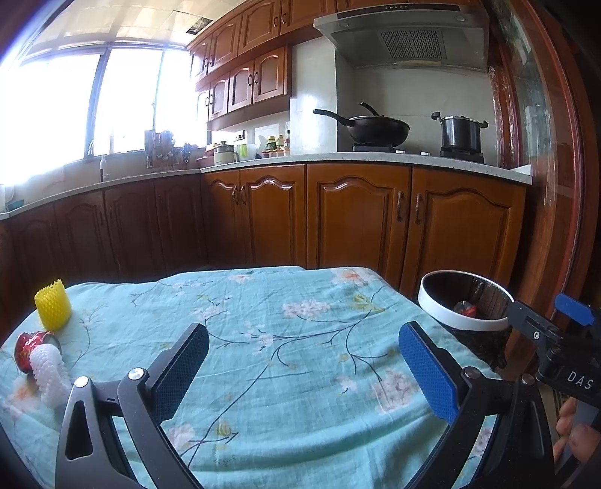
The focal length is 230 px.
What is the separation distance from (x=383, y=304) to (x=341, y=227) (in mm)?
584

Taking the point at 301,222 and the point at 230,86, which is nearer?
the point at 301,222

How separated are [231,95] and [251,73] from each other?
22.0cm

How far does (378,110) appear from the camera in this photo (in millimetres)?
1171

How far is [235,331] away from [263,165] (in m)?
0.891

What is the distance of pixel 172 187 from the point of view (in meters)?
1.195

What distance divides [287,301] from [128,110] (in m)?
1.817

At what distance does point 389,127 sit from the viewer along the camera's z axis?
859 millimetres

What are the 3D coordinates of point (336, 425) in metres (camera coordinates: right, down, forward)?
(0.030, 0.152, 0.168)

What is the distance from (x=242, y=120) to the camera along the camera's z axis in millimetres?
1591

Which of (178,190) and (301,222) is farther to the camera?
(178,190)

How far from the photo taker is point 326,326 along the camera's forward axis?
1.053ft

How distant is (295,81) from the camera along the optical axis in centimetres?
111.4

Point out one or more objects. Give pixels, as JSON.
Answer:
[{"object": "red can", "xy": [31, 349]}, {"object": "white foam net", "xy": [51, 371]}, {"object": "yellow foam net", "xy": [53, 309]}]

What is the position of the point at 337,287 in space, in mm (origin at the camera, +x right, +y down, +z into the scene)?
(63, 60, 427)

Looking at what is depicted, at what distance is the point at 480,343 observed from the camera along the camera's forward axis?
0.791 feet

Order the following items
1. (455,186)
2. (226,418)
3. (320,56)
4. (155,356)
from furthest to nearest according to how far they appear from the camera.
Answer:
1. (320,56)
2. (455,186)
3. (155,356)
4. (226,418)

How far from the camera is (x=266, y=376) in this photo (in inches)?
9.21
